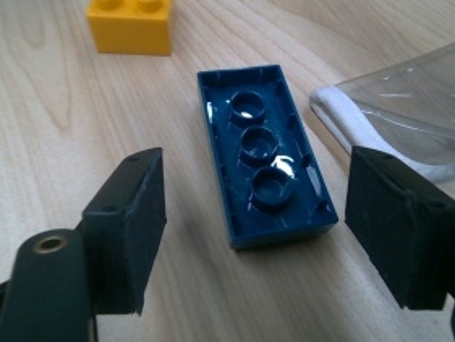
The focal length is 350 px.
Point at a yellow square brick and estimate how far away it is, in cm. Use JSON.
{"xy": [130, 8], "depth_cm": 13.8}
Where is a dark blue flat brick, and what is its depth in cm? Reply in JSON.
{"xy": [266, 156], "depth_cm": 11.2}
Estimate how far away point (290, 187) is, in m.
0.107
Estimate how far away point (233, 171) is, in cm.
11.3
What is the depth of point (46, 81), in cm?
14.0
